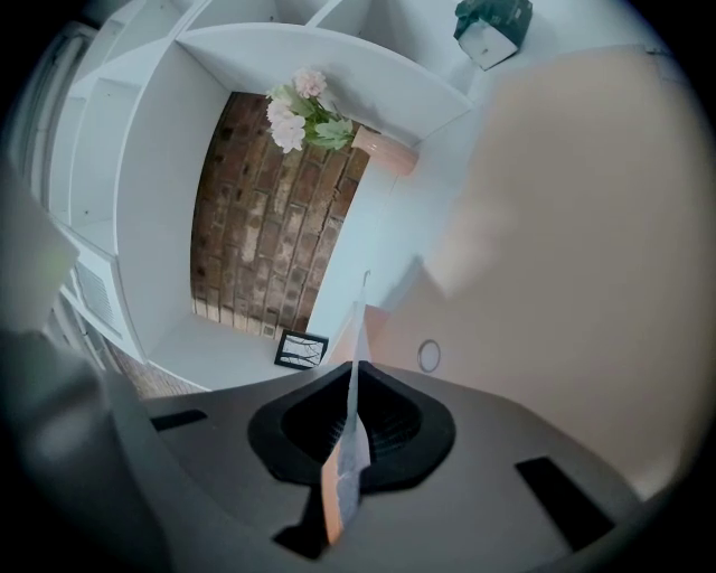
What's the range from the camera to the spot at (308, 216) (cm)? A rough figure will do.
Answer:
47 cm.
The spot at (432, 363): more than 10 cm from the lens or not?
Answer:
Yes.
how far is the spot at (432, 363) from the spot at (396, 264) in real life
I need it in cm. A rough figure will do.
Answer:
16 cm.
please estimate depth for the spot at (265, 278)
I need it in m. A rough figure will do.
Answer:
0.53 m.
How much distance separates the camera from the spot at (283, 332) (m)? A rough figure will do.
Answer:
0.50 m.
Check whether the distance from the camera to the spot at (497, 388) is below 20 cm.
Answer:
Yes.
